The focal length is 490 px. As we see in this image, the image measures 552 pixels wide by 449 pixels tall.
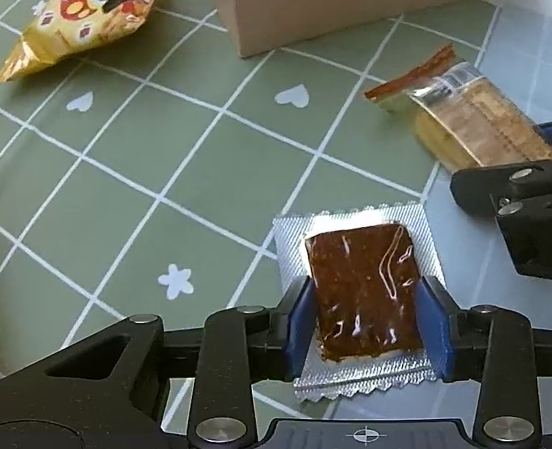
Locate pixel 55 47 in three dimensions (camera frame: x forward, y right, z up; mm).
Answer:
(222, -117, 85)

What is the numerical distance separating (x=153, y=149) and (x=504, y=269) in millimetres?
158

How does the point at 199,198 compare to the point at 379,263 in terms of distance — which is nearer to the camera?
the point at 379,263

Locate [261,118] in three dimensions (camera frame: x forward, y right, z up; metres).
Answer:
(0.218, -0.007, 0.048)

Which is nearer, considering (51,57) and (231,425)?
(231,425)

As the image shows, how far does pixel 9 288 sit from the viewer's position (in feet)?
0.612

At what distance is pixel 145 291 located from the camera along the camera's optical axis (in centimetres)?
18.4

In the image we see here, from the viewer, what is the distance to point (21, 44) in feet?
0.758

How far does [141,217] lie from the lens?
199 mm

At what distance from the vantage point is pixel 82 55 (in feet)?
0.818

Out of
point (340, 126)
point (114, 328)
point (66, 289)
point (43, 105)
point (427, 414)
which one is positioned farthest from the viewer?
point (43, 105)

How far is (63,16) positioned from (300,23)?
128 mm

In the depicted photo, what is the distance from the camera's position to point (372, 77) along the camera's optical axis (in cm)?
22.5

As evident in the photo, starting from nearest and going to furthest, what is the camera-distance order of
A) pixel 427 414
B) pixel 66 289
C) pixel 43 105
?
pixel 427 414
pixel 66 289
pixel 43 105

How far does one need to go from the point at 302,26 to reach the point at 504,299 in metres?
0.161

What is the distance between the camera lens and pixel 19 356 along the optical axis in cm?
17.3

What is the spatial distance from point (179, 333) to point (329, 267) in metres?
0.075

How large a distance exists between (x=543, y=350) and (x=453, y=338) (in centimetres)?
2.0

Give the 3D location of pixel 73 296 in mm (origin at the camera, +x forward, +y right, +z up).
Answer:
(184, -82, -30)

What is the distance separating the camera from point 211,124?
0.218m

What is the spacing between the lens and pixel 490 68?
22.6 centimetres

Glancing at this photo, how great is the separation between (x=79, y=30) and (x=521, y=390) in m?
0.237

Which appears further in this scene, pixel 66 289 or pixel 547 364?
pixel 66 289
